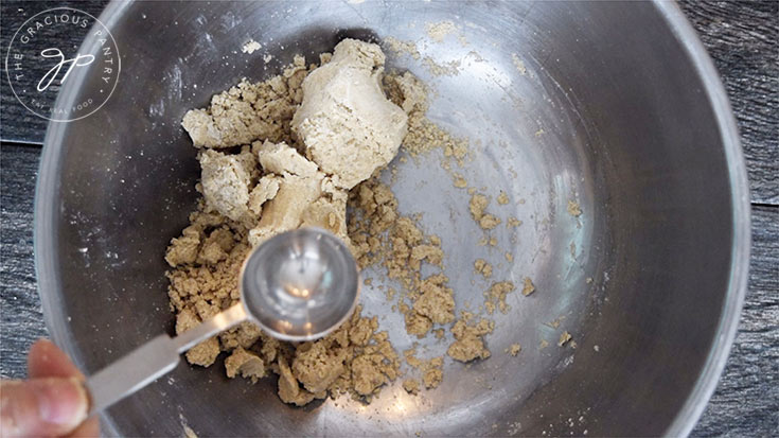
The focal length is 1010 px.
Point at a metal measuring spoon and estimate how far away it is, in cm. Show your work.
Position in the image: (268, 300)
Edges: (90, 393), (351, 258)
Size in pixels = √((351 - 90)² + (393 - 258)²) = 294 px
Real size ≈ 11.9 cm
Depth = focal length × real size / size in pixels = 1010 × 11.9 / 294 = 40.9 cm
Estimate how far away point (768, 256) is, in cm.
48.8
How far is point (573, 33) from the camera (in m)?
0.458
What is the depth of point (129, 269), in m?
0.432
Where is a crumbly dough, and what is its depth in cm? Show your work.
Position in the image: (286, 196)
Edges: (280, 397), (302, 59)
Size in pixels = √((302 - 280)² + (397 - 59)²) = 339 px
Real size ≈ 15.0 cm
Depth = focal length × real size / size in pixels = 1010 × 15.0 / 339 = 44.7 cm
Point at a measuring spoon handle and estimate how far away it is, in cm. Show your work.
Position in the image: (154, 361)
Edges: (90, 403), (243, 308)
Size in pixels = √((243 - 90)² + (403 - 308)²) = 180 px
Real size ≈ 6.4 cm
Depth = focal length × real size / size in pixels = 1010 × 6.4 / 180 = 35.9 cm
